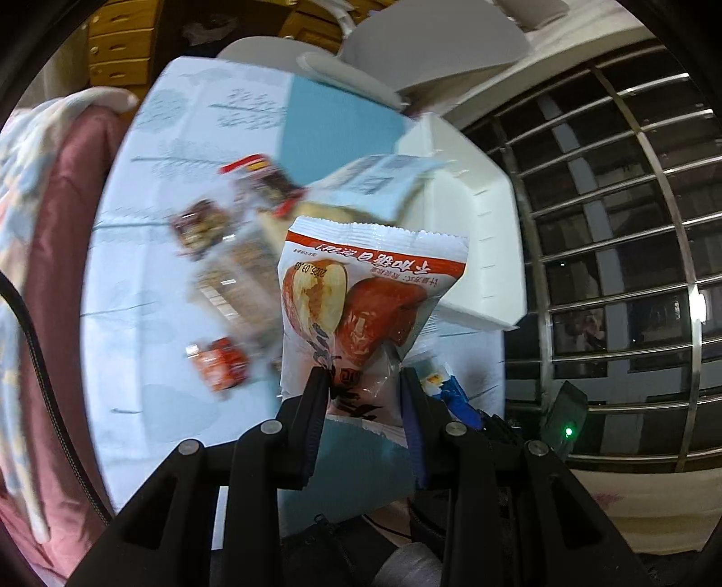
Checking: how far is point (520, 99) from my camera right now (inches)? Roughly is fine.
Its depth is about 21 inches.

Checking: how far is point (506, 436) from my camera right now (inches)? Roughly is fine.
Its depth is about 9 inches.

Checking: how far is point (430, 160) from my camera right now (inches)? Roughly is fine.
Its depth is about 12 inches.

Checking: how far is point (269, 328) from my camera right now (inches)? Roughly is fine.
Its depth is about 9 inches.

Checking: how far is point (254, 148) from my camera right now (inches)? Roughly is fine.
Its depth is about 11 inches.

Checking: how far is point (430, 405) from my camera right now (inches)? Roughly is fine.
Its depth is about 4 inches.

